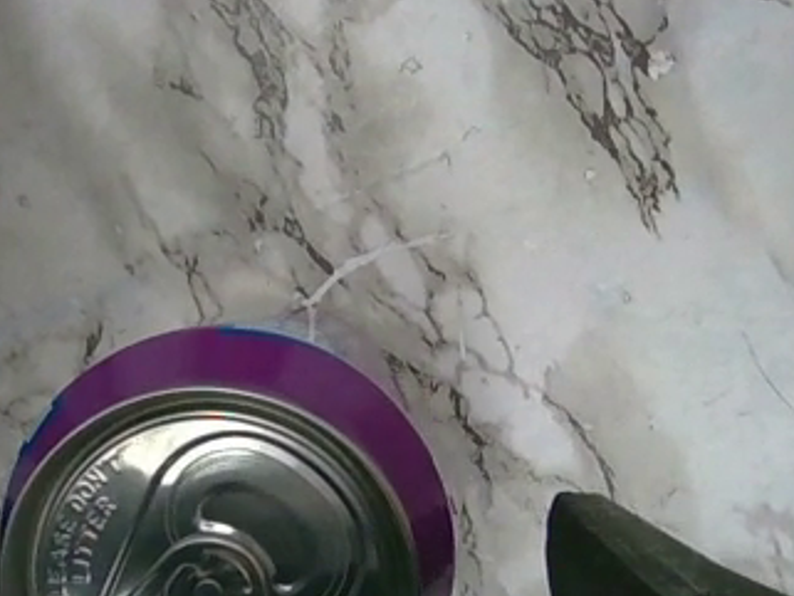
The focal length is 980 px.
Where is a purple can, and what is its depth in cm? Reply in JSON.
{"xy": [228, 545], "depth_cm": 12.1}
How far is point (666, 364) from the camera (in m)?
0.23
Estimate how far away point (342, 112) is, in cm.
22.6
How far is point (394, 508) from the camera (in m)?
0.12
